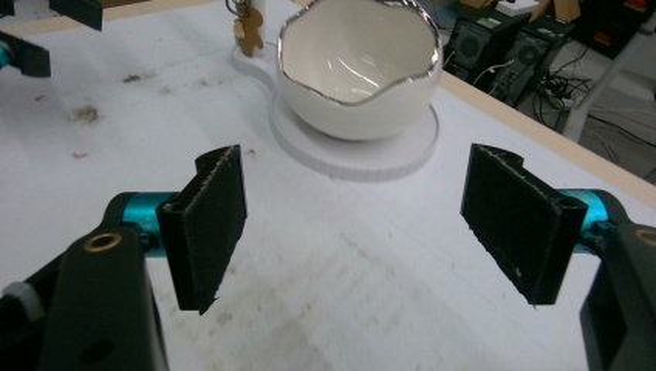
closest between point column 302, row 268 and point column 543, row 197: point column 543, row 197
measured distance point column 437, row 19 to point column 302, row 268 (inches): 91
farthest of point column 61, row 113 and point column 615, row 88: point column 615, row 88
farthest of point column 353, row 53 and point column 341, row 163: point column 353, row 53
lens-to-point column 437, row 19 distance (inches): 83
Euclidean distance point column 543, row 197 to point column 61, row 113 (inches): 15
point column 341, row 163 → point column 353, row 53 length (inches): 5
